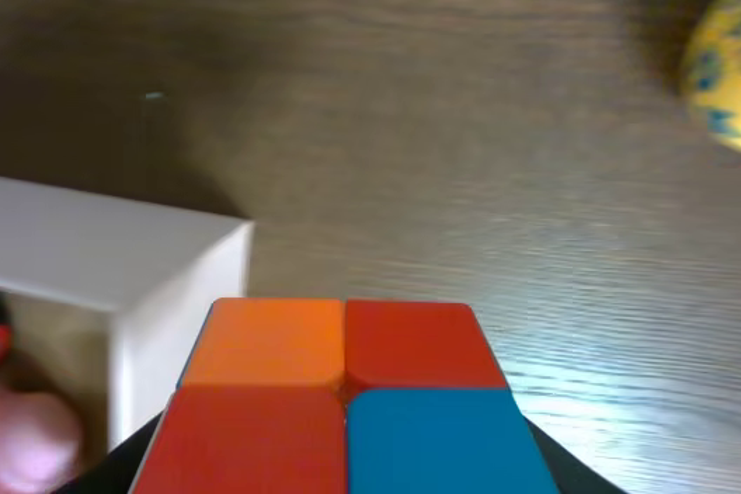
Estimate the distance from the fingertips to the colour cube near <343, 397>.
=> ~3.0 centimetres
